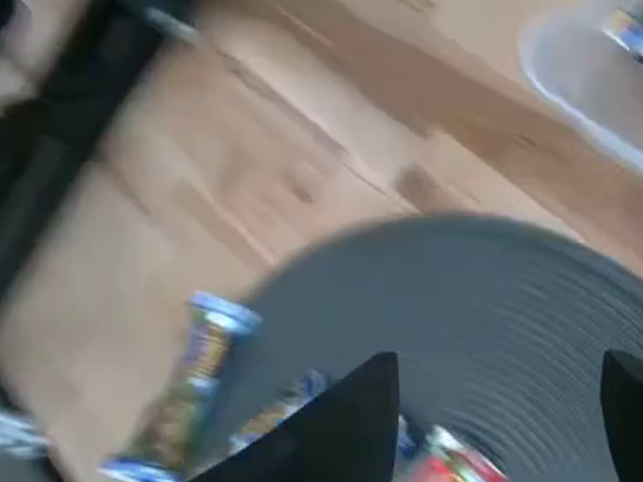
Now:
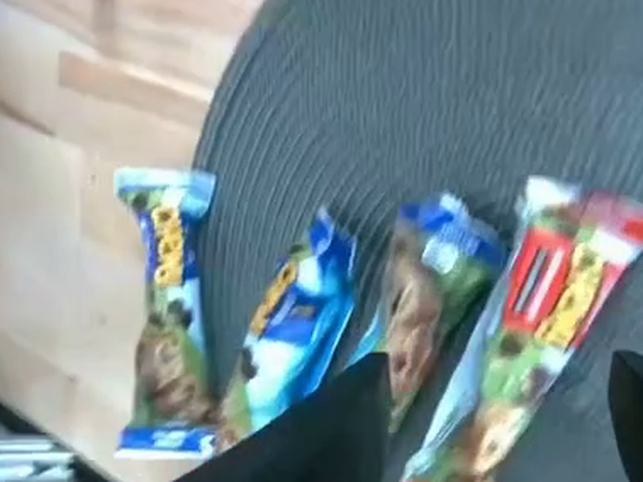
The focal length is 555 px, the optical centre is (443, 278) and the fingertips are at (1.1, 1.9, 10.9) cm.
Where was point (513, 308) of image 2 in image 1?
out of view
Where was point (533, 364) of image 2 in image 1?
out of view
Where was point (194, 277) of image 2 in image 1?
[217, 378]
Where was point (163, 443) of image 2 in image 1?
[136, 474]
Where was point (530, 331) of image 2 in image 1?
out of view
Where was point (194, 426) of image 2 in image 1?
[163, 468]
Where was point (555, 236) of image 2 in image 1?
[443, 464]
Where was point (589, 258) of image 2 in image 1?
out of view
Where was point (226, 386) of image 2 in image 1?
[199, 453]
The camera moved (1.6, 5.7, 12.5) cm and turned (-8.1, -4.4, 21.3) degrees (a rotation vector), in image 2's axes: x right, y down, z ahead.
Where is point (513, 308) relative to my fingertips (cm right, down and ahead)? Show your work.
In image 1: out of view, so can't triangulate
Estimated depth ≈ 16.8 cm
Right of the camera = (x - centre x) · depth / focal length = (513 - 443) · 16.8 / 555 = 2.1 cm
Down from the camera = (y - centre y) · depth / focal length = (308 - 278) · 16.8 / 555 = 0.9 cm
Offset = (right, down, depth) - fingertips = (2.1, 0.9, 16.8) - (1.1, 1.9, 10.9) = (1.0, -1.0, 5.9) cm
Would closing now pinch that exact spot? no
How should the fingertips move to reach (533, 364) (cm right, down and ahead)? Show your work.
In image 1: out of view, so can't triangulate
Estimated depth ≈ 17.3 cm
Right of the camera = (x - centre x) · depth / focal length = (533 - 443) · 17.3 / 555 = 2.8 cm
Down from the camera = (y - centre y) · depth / focal length = (364 - 278) · 17.3 / 555 = 2.7 cm
Offset = (right, down, depth) - fingertips = (2.8, 2.7, 17.3) - (1.1, 1.9, 10.9) = (1.7, 0.8, 6.4) cm
Would closing now pinch that exact spot? no
